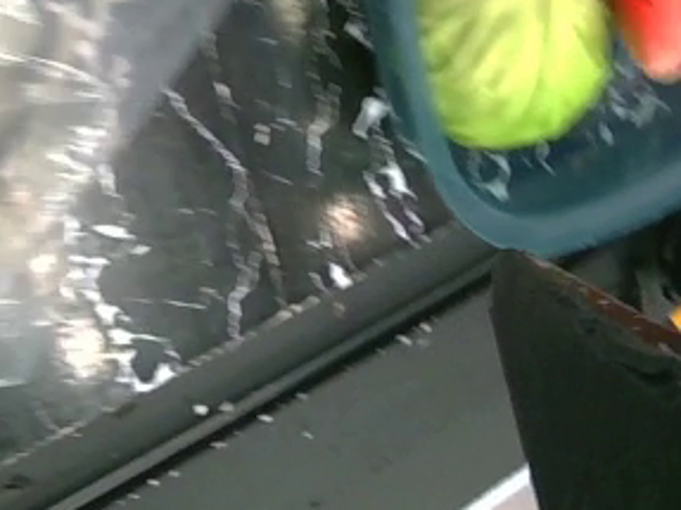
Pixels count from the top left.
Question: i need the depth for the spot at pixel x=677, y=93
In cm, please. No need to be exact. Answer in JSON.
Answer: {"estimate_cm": 57}

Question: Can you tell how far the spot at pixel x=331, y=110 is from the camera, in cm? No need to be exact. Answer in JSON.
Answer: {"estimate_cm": 45}

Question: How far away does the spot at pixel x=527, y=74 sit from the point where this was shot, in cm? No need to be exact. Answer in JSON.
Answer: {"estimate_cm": 40}

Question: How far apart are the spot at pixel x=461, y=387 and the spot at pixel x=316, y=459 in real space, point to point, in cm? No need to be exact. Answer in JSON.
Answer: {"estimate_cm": 9}

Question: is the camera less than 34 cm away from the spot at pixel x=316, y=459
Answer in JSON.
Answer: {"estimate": false}

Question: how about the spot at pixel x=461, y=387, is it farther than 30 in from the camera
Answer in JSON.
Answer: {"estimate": false}

